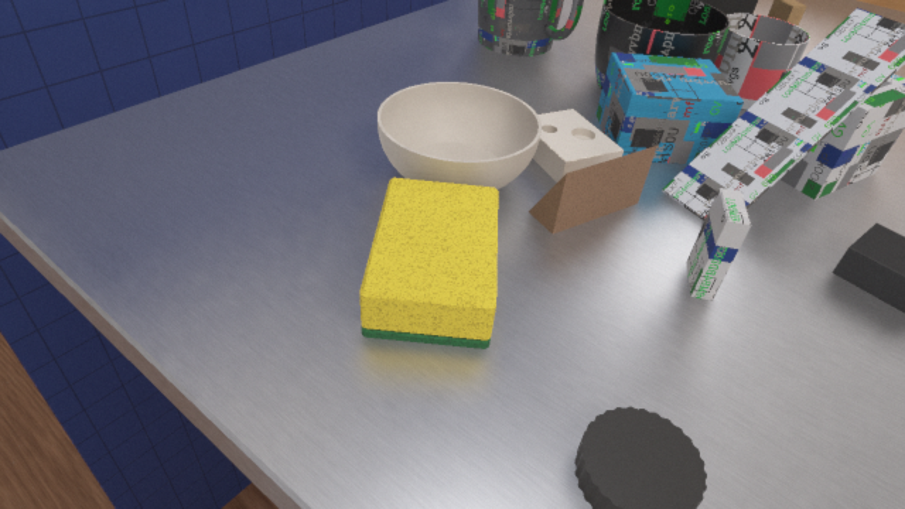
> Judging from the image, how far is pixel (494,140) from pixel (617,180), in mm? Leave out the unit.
103
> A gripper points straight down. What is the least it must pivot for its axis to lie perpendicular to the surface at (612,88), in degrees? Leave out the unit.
90
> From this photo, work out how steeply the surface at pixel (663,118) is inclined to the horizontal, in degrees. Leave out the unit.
90
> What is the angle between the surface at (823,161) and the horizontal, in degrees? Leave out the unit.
90
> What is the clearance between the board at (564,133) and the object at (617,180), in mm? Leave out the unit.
11
